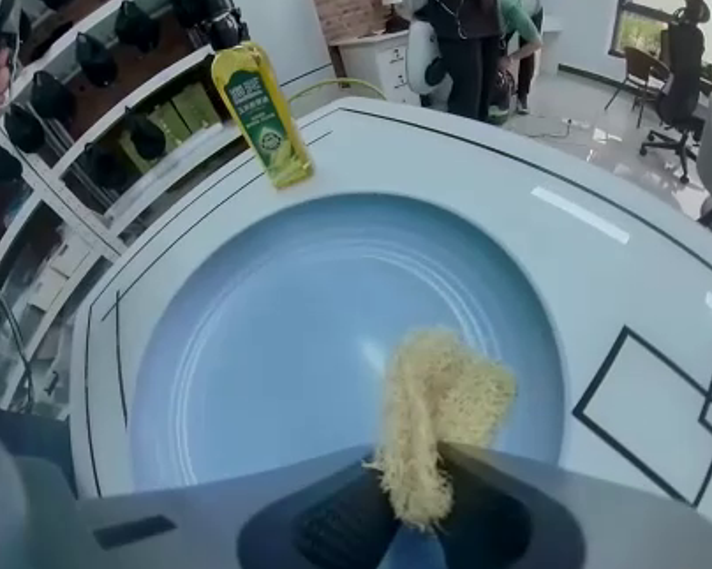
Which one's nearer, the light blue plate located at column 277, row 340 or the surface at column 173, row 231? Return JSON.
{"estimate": "light blue plate located at column 277, row 340"}
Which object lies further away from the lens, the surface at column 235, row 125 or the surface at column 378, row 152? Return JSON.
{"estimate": "surface at column 235, row 125"}
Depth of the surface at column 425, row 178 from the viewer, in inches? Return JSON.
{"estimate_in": 9.2}
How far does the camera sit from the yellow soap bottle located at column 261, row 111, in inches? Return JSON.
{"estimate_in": 9.2}
